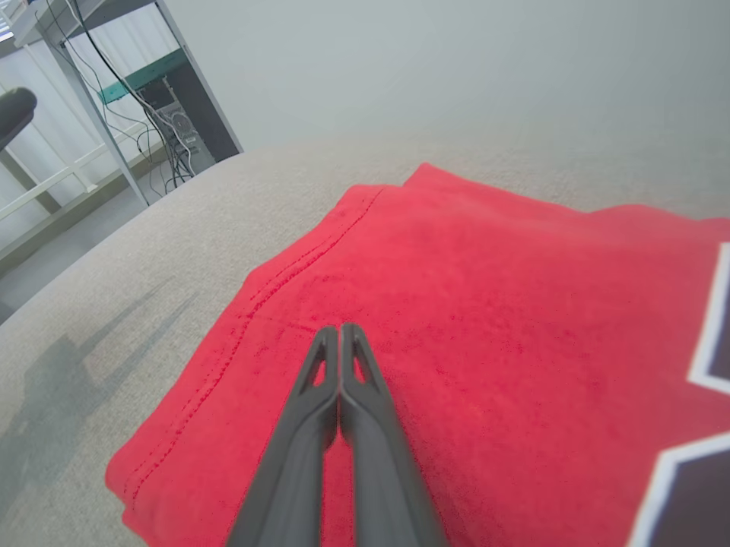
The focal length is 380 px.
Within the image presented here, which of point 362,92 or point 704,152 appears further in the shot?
point 362,92

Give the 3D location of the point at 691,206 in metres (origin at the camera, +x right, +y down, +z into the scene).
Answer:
(0.141, -0.029, 0.170)

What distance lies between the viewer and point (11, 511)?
176mm

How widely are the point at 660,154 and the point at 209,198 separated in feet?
1.338

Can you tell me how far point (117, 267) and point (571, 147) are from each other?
1.336 ft

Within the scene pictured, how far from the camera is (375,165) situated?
342mm

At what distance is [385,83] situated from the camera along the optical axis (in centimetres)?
66.9

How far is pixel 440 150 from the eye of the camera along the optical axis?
0.320 m

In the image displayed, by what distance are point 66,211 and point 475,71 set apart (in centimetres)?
241.4

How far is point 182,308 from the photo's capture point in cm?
25.3

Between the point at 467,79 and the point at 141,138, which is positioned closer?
the point at 467,79

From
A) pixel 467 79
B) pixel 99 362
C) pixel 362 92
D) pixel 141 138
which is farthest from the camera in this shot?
pixel 141 138

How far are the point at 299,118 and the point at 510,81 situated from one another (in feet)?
1.440

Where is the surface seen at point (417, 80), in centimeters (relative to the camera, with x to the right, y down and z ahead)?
(8.5, -31.2, 63.5)

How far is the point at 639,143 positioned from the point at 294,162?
31.6cm

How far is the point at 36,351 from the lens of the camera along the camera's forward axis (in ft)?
0.961

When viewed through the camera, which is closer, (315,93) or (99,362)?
(99,362)

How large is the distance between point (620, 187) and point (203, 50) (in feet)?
3.017

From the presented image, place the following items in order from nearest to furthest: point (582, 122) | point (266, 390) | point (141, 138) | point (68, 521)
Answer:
1. point (266, 390)
2. point (68, 521)
3. point (582, 122)
4. point (141, 138)

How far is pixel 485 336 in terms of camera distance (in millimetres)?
118

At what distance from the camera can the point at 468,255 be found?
137 millimetres

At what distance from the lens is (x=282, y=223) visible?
30.0 centimetres

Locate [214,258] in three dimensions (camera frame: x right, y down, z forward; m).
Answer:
(-0.122, -0.012, 0.295)
